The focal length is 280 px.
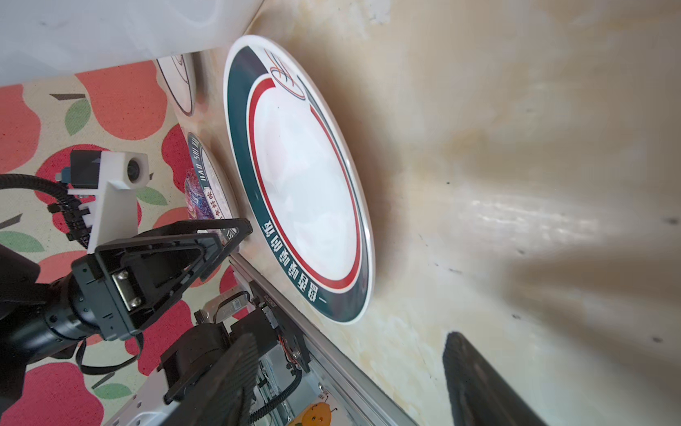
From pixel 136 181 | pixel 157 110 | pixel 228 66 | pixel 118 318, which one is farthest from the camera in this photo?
pixel 157 110

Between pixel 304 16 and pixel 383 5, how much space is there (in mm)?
53

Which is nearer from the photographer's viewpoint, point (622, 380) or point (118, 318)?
point (622, 380)

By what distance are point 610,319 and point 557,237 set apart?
2.5 centimetres

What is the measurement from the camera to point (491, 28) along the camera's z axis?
6.9cm

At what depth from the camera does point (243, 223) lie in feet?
1.001

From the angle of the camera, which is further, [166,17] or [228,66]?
[228,66]

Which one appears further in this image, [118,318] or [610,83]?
[118,318]

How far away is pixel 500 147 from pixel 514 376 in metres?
0.088

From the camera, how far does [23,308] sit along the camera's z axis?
0.802 feet

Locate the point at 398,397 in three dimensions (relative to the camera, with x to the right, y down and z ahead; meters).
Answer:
(0.043, 0.126, 0.210)

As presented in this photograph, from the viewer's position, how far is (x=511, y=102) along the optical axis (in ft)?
0.239

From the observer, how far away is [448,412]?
6.39 inches

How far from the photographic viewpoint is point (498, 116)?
0.077 metres

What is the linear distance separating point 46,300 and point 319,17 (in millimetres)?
310

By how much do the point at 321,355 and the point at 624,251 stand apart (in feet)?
1.039

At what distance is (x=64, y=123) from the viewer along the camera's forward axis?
1.698 feet

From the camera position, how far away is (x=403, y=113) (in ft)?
0.339

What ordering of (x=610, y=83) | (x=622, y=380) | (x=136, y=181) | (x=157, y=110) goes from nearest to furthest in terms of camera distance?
(x=610, y=83), (x=622, y=380), (x=136, y=181), (x=157, y=110)

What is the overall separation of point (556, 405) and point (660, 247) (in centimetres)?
7.0

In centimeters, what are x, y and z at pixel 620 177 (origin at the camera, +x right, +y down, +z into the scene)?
(6.6, -0.8, 6.1)

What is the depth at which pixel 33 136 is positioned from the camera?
0.499 m

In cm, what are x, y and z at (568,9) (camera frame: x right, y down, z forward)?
(5.1, -4.3, 5.6)
